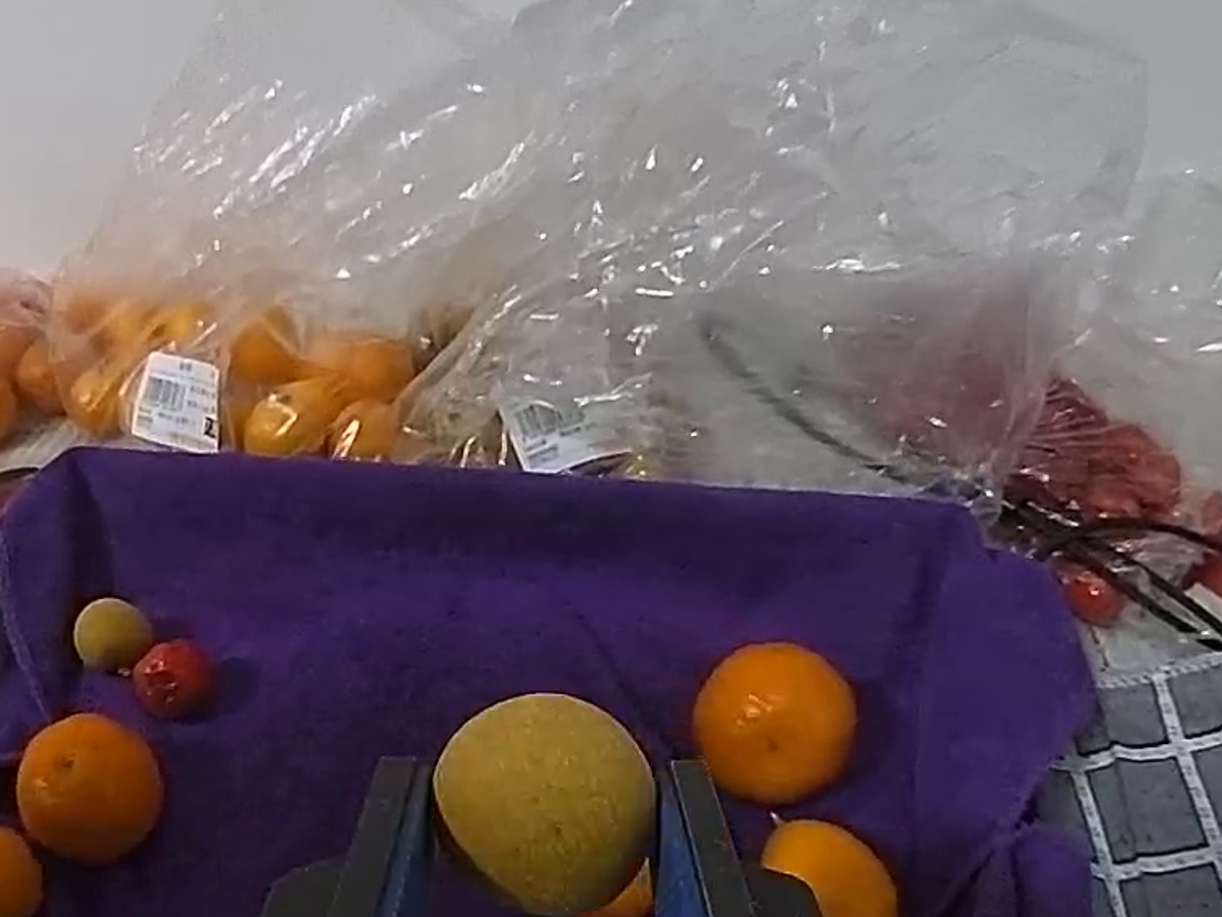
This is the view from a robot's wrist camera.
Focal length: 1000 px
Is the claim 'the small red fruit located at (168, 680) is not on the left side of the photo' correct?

no

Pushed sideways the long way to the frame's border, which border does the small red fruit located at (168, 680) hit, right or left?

right

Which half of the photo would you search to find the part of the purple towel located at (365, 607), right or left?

left

